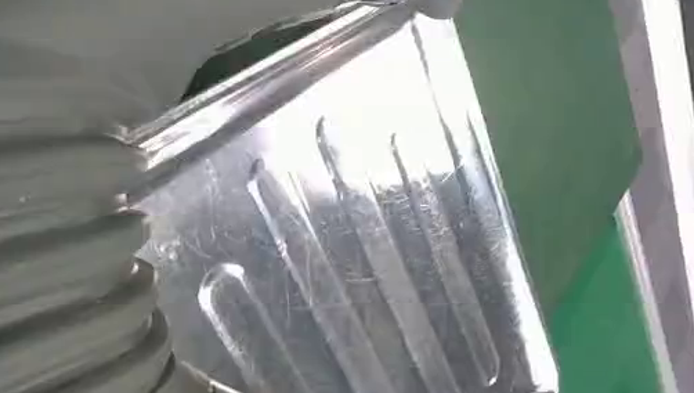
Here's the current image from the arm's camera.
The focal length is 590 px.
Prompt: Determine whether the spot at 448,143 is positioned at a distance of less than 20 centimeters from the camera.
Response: no

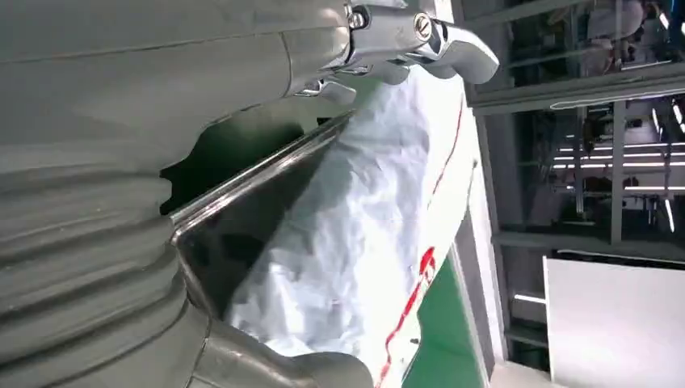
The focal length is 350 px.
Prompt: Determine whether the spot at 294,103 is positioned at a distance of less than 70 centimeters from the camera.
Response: yes

